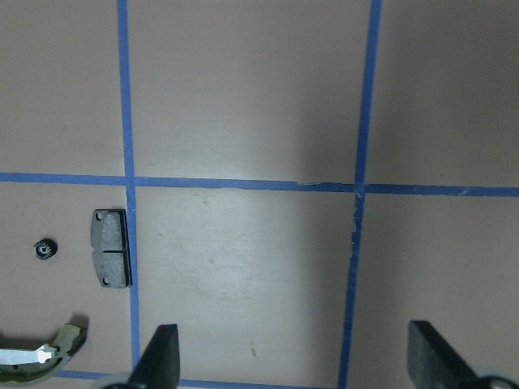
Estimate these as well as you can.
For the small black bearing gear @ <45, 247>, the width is 1 in.
